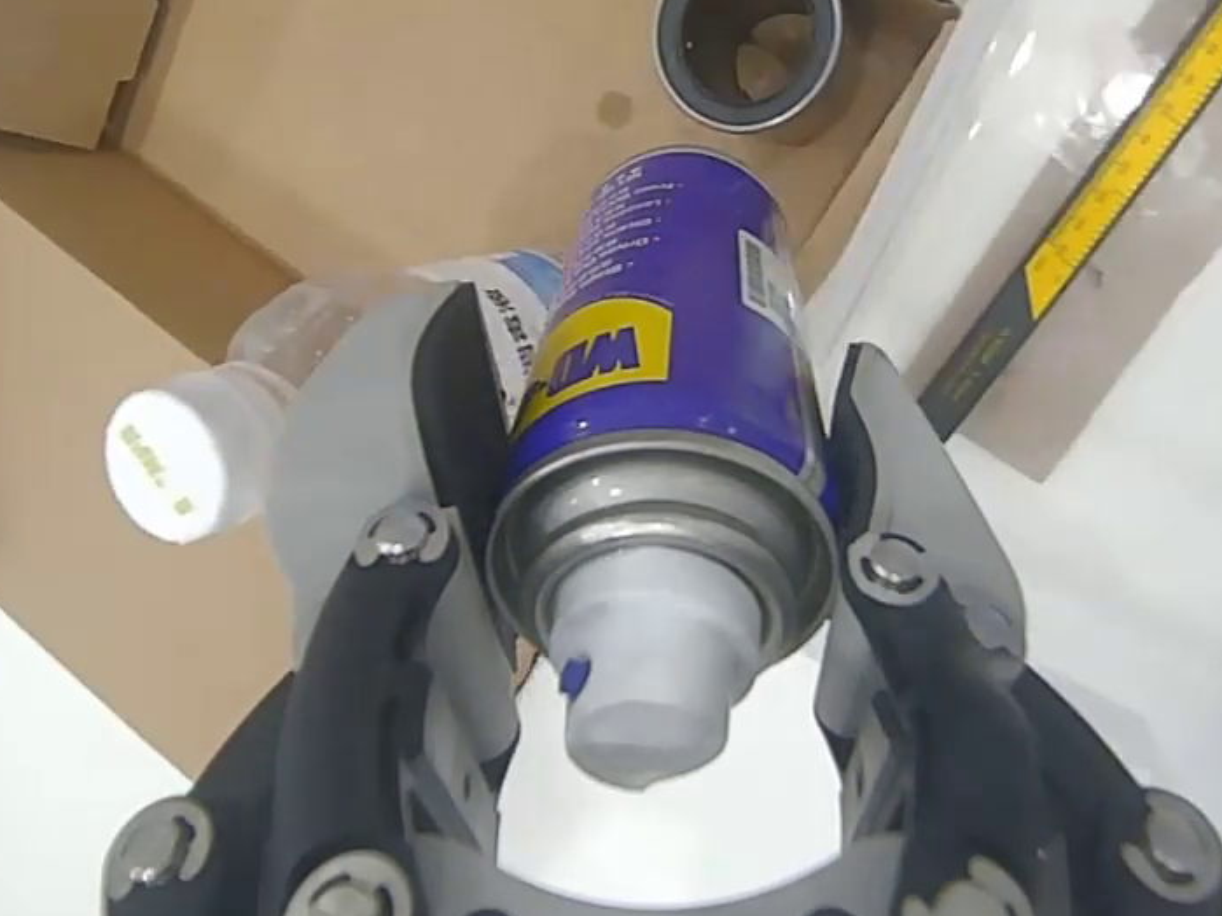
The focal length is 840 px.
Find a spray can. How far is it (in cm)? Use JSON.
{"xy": [663, 549], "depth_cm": 9.8}
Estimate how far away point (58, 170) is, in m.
0.339
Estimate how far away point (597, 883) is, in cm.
36.7
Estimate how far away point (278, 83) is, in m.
0.338
